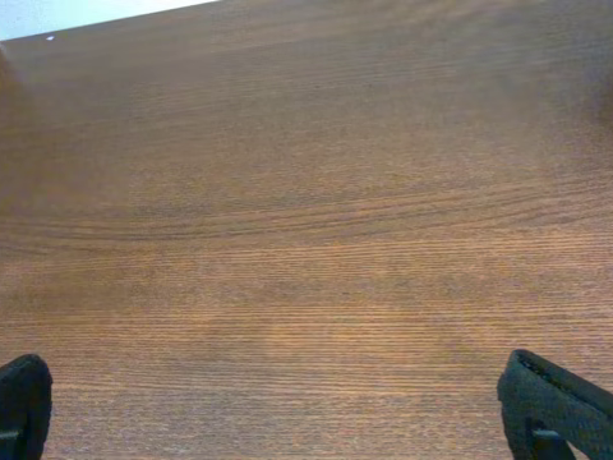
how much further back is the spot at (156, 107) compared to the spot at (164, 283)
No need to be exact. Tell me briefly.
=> It's 14 centimeters deeper.
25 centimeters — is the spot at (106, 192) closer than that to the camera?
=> no
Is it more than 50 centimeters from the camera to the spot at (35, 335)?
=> no
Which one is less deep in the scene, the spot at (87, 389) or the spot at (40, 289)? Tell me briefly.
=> It looks like the spot at (87, 389) is nearer.
